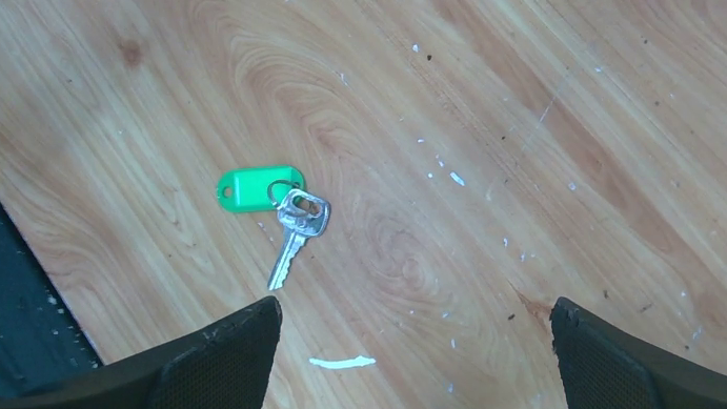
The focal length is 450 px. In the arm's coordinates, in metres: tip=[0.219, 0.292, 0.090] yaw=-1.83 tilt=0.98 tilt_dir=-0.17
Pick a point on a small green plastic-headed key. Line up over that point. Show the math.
Small green plastic-headed key: pixel (245, 184)
Spot straight below the gripper: (440, 305)
Gap right in the picture ~ -0.098 m
Gap up in the picture ~ 0.061 m
Picture right, in the arm's axes = (cos(yaw), sin(yaw)) = (cos(-1.83), sin(-1.83)) = (-0.256, -0.967)
Picture up, in the arm's axes = (-sin(yaw), cos(yaw)) = (0.967, -0.256)
Move = gap right * picture right + gap up * picture up = -0.098 * (-0.256, -0.967) + 0.061 * (0.967, -0.256) = (0.084, 0.079) m
Target = tip + move = (0.219, 0.292) + (0.084, 0.079) = (0.303, 0.371) m
Distance to move = sqrt(0.084**2 + 0.079**2) = 0.115 m
Lined up before the move (within 0.02 m)? 0.115 >= 0.02, so no
